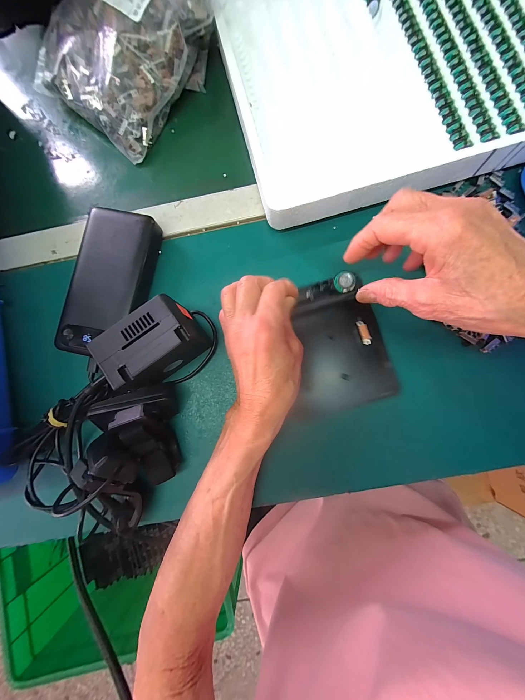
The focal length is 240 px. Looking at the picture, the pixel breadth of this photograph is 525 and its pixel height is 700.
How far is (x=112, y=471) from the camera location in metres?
0.18

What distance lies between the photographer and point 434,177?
0.23m

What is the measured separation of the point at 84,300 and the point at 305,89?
1.107ft

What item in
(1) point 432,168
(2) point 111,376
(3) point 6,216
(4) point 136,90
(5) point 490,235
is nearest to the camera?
(5) point 490,235

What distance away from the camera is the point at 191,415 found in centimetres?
24.9

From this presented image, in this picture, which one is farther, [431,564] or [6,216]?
[6,216]

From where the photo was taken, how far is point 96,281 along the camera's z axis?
0.25 meters

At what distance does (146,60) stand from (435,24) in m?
0.31

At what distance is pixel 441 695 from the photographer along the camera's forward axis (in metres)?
0.13

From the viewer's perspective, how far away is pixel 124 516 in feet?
0.71

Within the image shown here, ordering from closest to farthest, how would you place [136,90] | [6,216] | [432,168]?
[432,168] < [136,90] < [6,216]

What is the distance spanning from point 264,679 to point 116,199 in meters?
0.49

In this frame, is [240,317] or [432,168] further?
[432,168]

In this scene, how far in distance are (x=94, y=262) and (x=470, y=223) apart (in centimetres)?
31.0

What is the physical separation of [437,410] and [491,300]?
0.482 feet

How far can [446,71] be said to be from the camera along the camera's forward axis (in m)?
0.24

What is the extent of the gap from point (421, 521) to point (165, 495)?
0.30m

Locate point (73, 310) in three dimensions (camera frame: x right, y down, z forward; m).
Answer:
(-0.194, -0.041, 0.246)

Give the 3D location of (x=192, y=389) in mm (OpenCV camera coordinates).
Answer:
(-74, 41, 252)

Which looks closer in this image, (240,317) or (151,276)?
(240,317)

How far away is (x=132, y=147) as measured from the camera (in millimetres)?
277

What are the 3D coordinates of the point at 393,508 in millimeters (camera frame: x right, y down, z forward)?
(170, 207, 311)

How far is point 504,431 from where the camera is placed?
0.24 metres
